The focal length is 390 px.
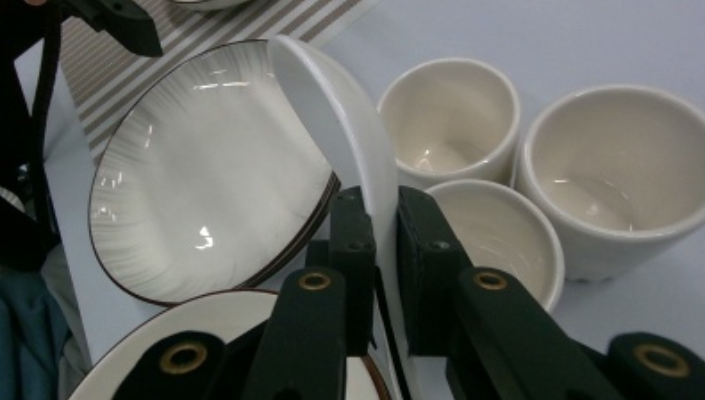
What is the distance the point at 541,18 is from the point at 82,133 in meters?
0.391

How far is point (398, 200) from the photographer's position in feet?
0.318

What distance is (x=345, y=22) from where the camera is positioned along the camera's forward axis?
0.305 metres

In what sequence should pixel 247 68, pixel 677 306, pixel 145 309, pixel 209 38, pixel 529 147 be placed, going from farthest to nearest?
1. pixel 209 38
2. pixel 247 68
3. pixel 145 309
4. pixel 677 306
5. pixel 529 147

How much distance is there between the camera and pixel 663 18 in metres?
0.226

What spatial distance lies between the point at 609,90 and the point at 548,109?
2.2cm

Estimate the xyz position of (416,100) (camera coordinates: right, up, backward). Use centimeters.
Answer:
(3.2, 4.9, -19.1)

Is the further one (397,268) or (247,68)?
(247,68)

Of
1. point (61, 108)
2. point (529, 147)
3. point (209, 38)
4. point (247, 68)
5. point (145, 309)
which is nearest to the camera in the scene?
point (529, 147)

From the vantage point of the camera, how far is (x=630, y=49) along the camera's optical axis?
0.737 feet

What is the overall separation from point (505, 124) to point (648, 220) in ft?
0.240

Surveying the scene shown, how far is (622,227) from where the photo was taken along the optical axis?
18.2 cm

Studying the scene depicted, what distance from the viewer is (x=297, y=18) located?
1.063 feet

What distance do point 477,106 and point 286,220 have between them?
12.1 cm

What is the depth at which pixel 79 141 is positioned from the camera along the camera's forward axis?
35.0cm

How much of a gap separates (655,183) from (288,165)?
0.188 meters

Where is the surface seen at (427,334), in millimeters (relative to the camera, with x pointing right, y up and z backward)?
(15, -27, -77)

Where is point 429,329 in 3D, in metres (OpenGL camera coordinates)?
(0.015, -0.026, -0.077)

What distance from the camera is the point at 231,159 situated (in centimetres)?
26.7

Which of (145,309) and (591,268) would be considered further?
(145,309)

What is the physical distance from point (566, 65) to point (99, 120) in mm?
384

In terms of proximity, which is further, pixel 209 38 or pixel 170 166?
pixel 209 38

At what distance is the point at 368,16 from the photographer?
30.0 centimetres
